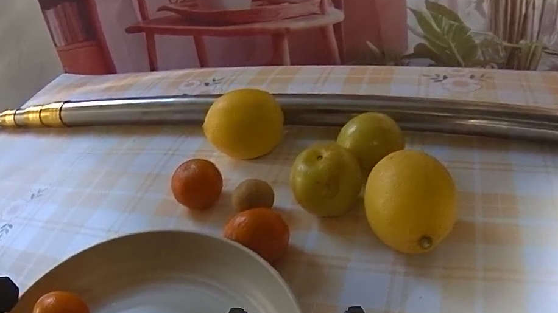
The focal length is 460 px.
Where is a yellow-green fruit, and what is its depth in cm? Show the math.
Location: (409, 191)
Edges: (410, 150), (410, 253)
Apparent size = 253 - 150 = 103 px
True size ≈ 5.9 cm
Depth = focal length × true size / apparent size = 460 × 5.9 / 103 = 26.3 cm
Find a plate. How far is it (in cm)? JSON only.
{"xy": [149, 287], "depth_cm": 27.2}
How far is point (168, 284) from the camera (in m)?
0.270
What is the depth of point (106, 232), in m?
0.330
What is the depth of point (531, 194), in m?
0.288
